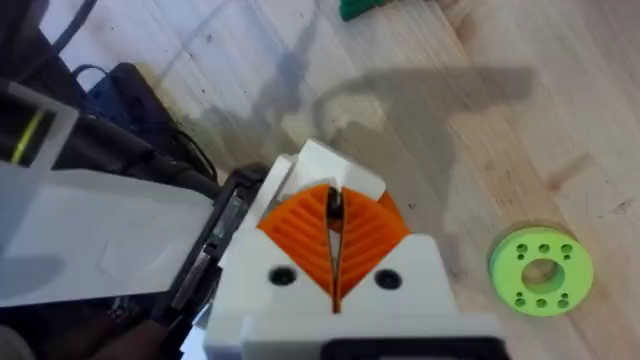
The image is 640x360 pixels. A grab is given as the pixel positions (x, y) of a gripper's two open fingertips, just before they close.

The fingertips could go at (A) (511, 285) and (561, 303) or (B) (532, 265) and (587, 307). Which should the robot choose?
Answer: B

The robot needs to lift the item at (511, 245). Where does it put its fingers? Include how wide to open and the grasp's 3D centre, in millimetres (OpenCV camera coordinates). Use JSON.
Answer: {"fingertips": [[487, 294], [534, 268]], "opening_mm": 52, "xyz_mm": [189, 109, 372]}

